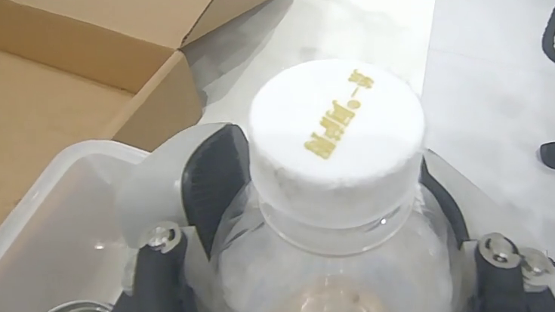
Moving the box at (10, 41) horizontally to reach the white cap at (336, 133): right or left?
Right.
Is the bottle closer to the camera or farther from it than the box at (10, 41)?
Closer.
For grasp planning: is the width of the white cap at (336, 133) more than 2 inches?
Nope.
Taking the box at (10, 41) as the fixed target, in which direction, right or left, must the bottle travel within the frame?
Left.
In this wrist-camera image, is the white cap at (336, 133) closer to the camera than the box at (10, 41) or farther from it?
Closer.
To be placed on the box at (10, 41), does the white cap at (336, 133) have to go down or up in the frame?
Up.
